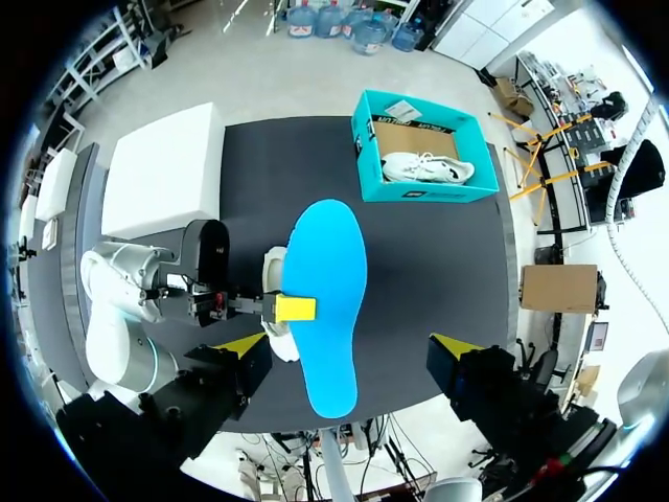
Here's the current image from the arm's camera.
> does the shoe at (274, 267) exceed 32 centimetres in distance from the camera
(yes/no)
Yes
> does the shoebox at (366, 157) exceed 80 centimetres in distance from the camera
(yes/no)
No
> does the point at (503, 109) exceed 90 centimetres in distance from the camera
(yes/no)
Yes
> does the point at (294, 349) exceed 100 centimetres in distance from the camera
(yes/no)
No
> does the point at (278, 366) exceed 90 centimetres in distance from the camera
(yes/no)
No
